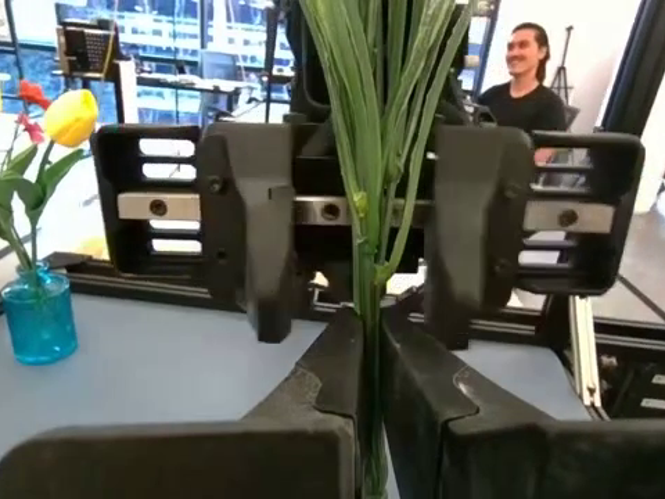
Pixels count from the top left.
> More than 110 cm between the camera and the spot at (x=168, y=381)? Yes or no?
no
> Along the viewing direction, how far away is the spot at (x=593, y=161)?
About 15.3 cm from the camera.
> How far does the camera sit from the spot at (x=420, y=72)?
It's roughly 10.8 cm from the lens.
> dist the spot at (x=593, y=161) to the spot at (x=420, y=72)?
Looks like 8.2 cm.
